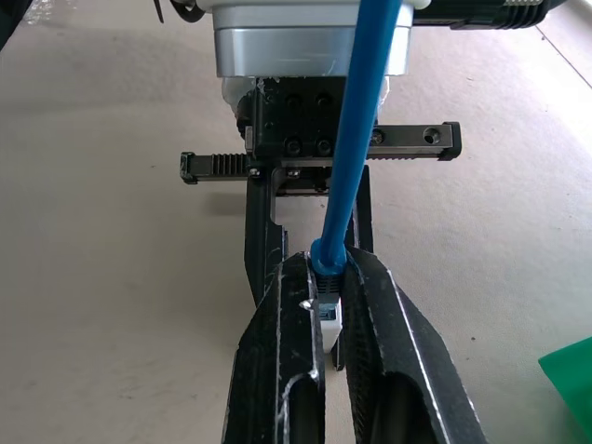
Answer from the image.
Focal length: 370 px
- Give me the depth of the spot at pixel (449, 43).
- 25.5 cm
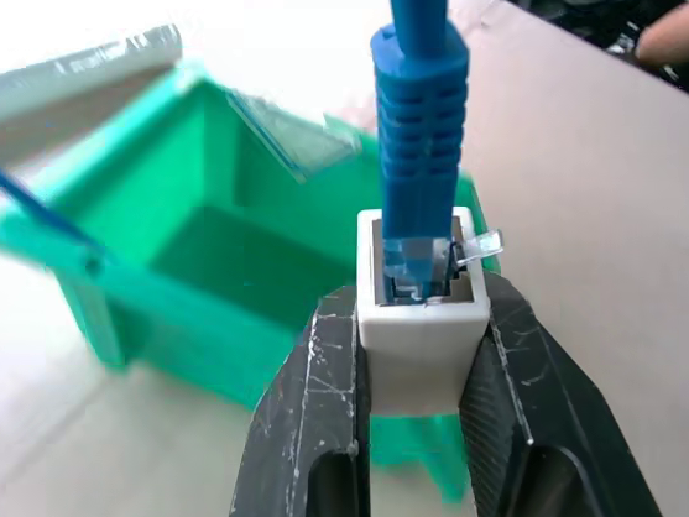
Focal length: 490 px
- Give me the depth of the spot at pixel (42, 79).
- 28.5 cm
